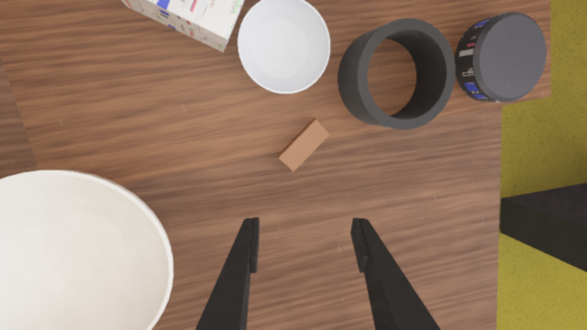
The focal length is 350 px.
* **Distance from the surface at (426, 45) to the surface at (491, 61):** 0.070 m
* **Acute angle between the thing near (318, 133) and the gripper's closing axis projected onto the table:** 45°
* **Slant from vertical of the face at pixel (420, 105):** 0°
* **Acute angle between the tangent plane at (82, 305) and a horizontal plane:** 37°
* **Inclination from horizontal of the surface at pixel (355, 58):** 90°
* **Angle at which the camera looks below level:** 73°
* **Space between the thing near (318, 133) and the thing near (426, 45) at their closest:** 0.030 m
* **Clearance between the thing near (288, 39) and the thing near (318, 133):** 0.033 m
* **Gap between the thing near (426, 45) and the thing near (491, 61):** 0.032 m
